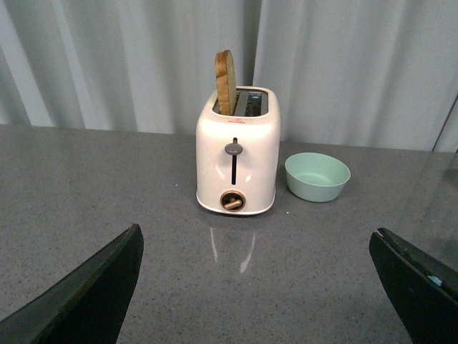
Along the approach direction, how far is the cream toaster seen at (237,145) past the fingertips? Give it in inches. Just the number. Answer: 10.9
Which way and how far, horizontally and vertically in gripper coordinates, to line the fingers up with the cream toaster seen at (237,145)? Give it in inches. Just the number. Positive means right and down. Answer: (0.2, 3.4)
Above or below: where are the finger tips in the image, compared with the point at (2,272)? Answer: above
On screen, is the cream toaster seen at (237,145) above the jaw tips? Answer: yes
